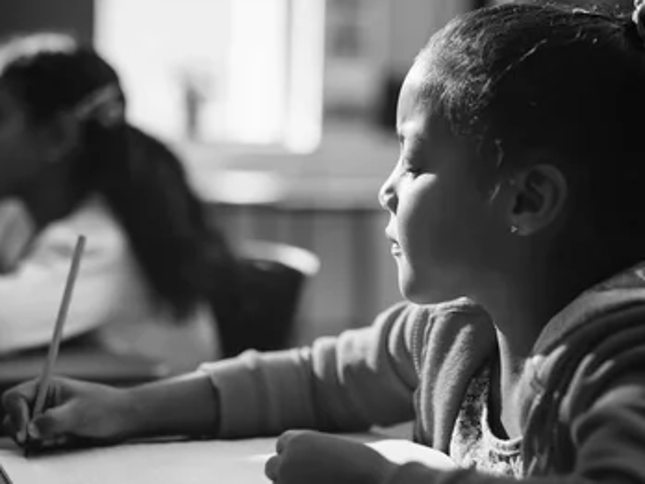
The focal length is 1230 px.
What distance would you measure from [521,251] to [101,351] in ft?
2.62

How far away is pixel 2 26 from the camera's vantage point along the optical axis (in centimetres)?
471

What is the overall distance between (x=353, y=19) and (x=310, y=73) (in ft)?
1.00

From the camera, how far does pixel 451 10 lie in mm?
5601

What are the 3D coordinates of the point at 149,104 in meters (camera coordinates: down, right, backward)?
(-0.57, -0.72, -5.10)

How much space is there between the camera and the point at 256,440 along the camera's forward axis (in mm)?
1005

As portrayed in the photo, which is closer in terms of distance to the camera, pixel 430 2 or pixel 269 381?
pixel 269 381

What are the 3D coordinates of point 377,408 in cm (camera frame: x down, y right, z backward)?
(14, 5, -105)

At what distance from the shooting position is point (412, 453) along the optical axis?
0.88m

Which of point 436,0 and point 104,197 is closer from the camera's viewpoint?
point 104,197

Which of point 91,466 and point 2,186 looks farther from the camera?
point 2,186

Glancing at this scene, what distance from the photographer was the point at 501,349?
88cm

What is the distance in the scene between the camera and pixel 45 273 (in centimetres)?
169

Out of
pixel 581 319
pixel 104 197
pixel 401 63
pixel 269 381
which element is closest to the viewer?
pixel 581 319

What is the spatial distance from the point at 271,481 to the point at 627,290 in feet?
0.86

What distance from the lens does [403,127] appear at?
83 cm

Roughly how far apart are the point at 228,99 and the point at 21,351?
3.89 metres

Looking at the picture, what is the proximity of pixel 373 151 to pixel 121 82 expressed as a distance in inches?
154

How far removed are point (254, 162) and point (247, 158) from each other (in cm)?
4

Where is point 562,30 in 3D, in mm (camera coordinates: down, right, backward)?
(-133, 151, -781)

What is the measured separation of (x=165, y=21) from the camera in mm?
5050

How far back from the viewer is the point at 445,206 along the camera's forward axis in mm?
785

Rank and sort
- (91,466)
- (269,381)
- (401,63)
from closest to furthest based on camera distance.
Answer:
(91,466)
(269,381)
(401,63)
